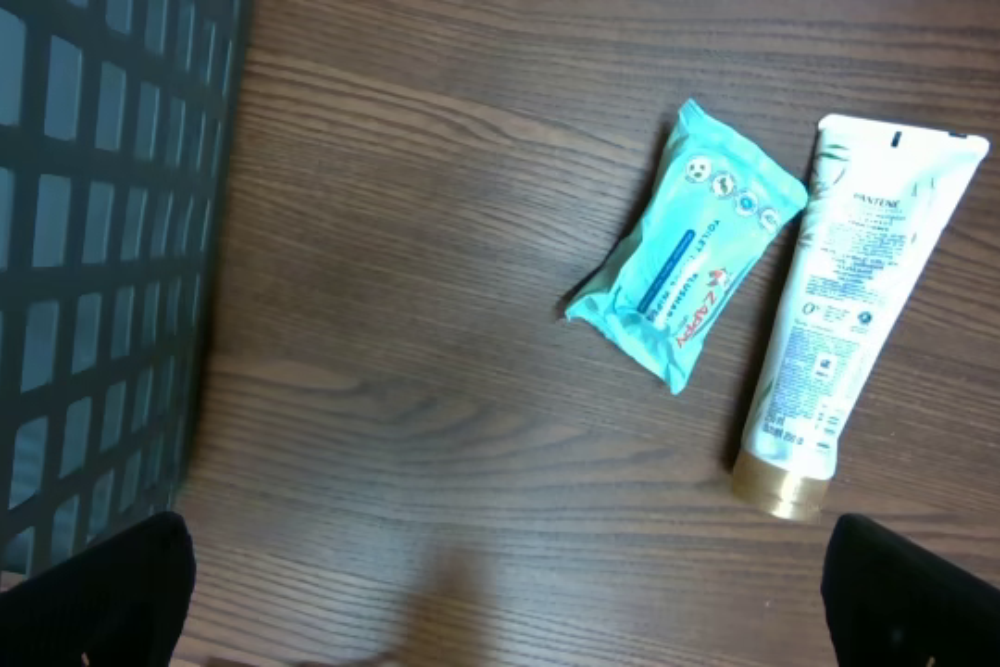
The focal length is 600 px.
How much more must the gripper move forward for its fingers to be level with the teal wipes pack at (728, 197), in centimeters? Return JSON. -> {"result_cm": 23.3}
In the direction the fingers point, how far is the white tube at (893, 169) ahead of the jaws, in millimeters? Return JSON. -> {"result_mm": 253}
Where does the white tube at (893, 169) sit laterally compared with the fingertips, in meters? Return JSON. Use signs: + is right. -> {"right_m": 0.210}
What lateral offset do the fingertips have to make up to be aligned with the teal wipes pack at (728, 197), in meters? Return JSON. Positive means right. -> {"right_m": 0.116}
